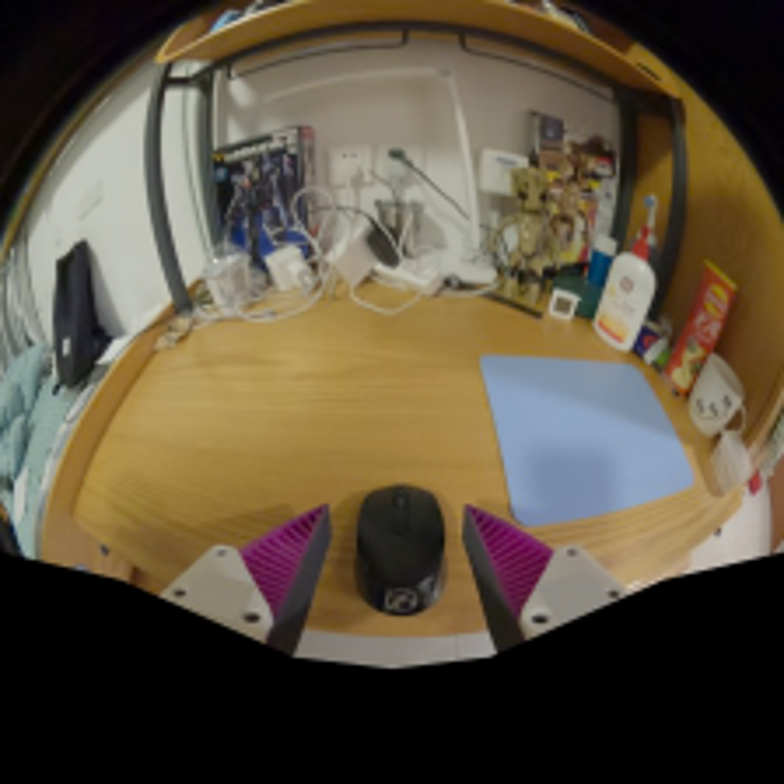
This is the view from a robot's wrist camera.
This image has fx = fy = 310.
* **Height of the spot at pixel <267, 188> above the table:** 7 in
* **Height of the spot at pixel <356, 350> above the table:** 0 in
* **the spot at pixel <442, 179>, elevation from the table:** 7 in
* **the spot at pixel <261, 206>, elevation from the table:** 6 in
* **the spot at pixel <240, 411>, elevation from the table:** 0 in
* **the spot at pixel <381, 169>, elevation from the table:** 8 in
